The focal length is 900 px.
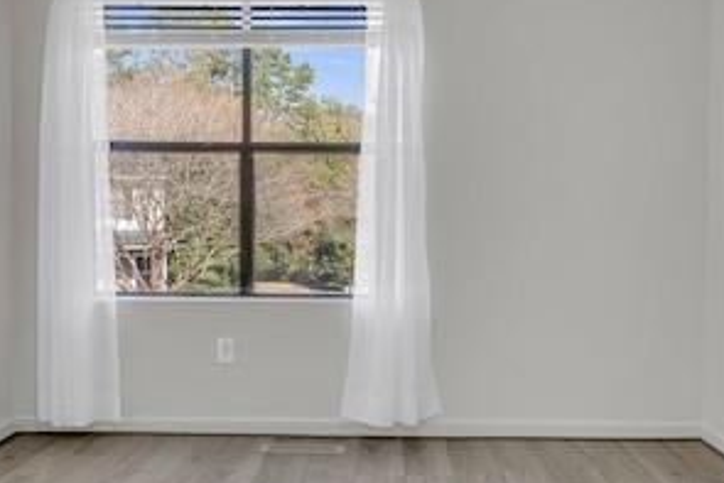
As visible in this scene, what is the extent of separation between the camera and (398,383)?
428 centimetres

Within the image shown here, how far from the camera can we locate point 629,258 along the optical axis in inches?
172

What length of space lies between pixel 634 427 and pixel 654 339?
1.45ft

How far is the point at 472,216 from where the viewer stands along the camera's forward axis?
4.37 meters

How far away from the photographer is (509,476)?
3760 millimetres

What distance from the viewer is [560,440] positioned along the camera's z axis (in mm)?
4363

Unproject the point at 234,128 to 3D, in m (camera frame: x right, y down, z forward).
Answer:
(-0.63, -0.56, 4.49)

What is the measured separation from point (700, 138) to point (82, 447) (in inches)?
130

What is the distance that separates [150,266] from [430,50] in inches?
69.2

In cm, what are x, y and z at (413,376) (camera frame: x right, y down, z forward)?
(25, 64, 426)

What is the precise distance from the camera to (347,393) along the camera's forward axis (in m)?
4.32

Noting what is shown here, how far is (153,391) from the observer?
4447 millimetres

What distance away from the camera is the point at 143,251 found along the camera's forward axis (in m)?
4.53

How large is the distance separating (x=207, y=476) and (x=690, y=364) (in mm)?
2369

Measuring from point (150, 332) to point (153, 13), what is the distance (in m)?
1.57

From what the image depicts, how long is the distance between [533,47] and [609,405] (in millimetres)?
1787

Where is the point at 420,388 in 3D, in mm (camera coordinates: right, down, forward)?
(283, 708, 4297)

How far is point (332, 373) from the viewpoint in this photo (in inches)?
174
